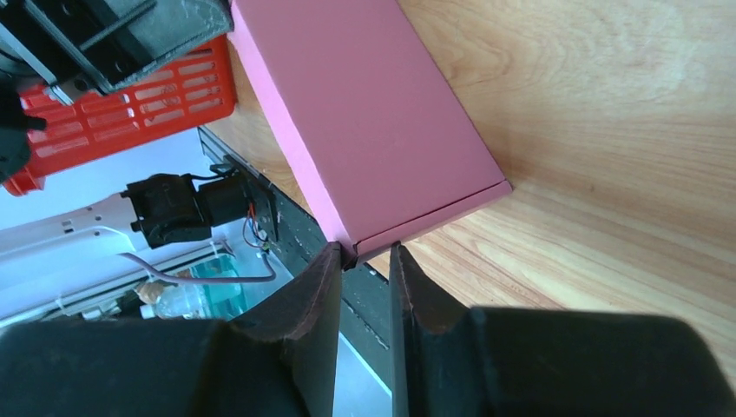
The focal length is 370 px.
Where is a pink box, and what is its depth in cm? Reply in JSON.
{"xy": [391, 162], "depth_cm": 14.7}
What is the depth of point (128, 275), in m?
0.813
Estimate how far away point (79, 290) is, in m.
0.767
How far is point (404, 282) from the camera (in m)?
0.098
